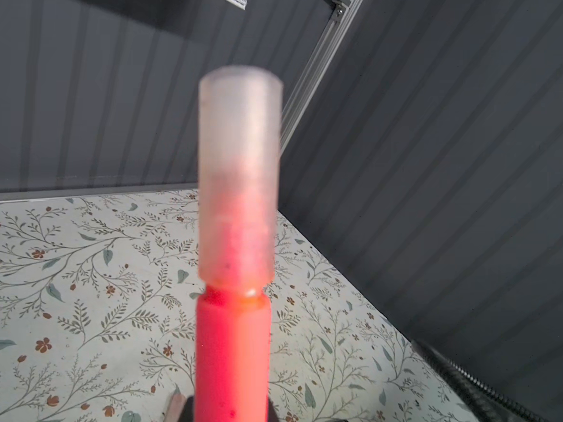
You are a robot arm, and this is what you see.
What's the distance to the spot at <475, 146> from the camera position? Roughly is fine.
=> 66cm
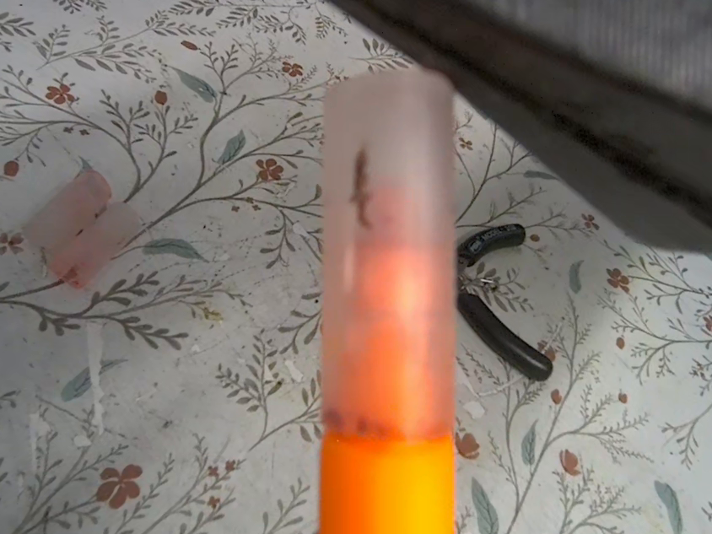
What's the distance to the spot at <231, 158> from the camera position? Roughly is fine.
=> 30cm
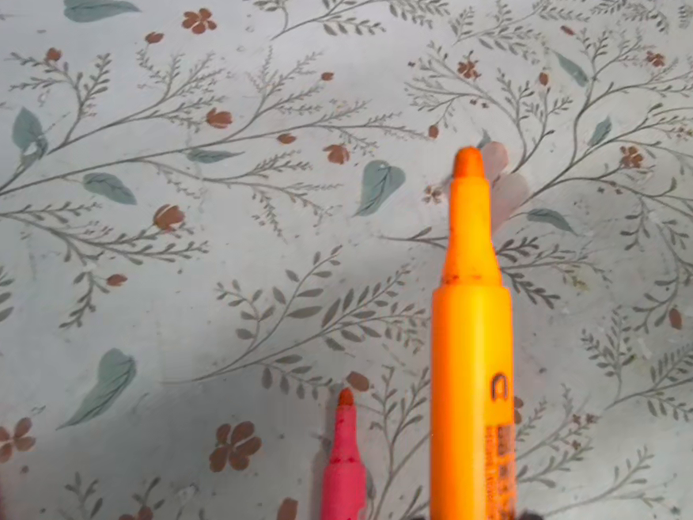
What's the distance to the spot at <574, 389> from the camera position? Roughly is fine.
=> 22cm
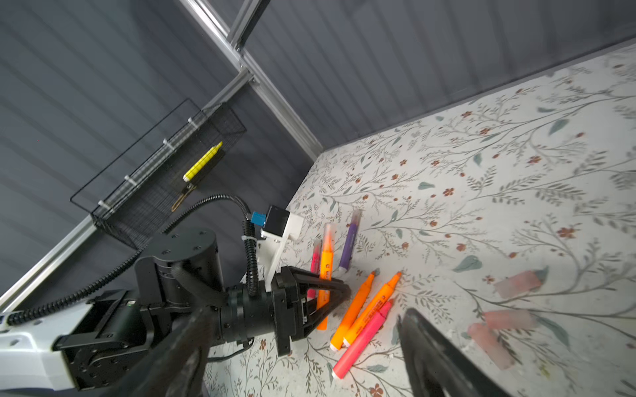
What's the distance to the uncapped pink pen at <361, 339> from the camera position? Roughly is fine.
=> 29cm
